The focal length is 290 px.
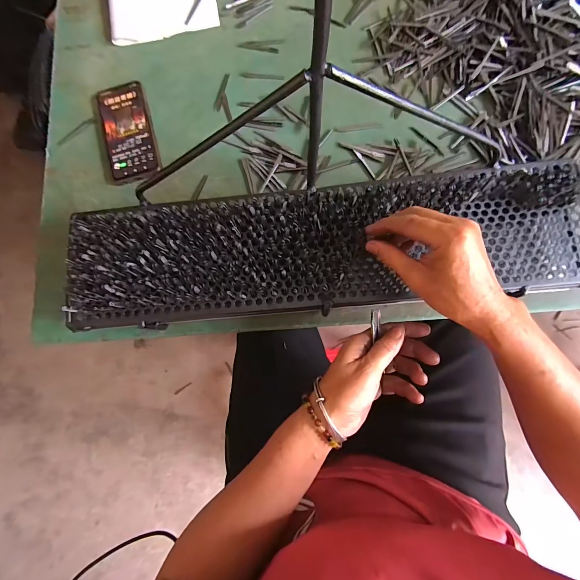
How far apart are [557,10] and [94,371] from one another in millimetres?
1467

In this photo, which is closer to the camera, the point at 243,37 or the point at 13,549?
the point at 243,37

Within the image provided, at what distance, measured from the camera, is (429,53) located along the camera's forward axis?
1.426ft

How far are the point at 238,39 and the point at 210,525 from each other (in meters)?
0.66

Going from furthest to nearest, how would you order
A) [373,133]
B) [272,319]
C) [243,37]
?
[243,37] > [373,133] > [272,319]

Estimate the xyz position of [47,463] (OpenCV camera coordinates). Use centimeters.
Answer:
(-85.3, 61.0, 103.0)

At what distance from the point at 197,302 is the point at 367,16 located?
51.6cm

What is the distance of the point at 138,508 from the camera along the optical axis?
0.98 metres

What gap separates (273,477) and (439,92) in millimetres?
548

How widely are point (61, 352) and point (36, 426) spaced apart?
27.8 cm

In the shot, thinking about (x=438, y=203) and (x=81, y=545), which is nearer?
(x=438, y=203)

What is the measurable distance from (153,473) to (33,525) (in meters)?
0.47

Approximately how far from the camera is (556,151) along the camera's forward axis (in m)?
0.40

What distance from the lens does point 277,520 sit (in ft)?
0.92

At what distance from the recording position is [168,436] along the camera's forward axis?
3.108 feet

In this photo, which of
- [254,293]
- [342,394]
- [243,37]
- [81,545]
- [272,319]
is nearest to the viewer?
[342,394]

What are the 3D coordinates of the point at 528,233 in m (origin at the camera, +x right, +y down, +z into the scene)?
(0.265, -0.062, 0.325)

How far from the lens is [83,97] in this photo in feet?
1.56

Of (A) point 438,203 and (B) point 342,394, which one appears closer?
(B) point 342,394

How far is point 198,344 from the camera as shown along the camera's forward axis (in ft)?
3.34

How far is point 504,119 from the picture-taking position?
16.32 inches

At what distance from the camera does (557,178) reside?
320mm

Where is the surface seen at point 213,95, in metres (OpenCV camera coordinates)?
(-0.119, -0.305, 0.459)
